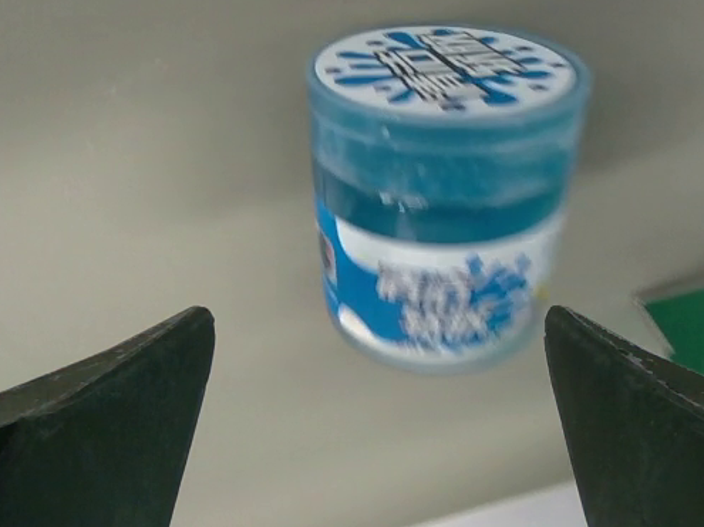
From the image, the width of the blue round tub is estimated at 59 mm.
Judging from the image, the blue round tub is about 89 mm long.
Seen from the camera, the blue round tub lies at a depth of 113 mm.
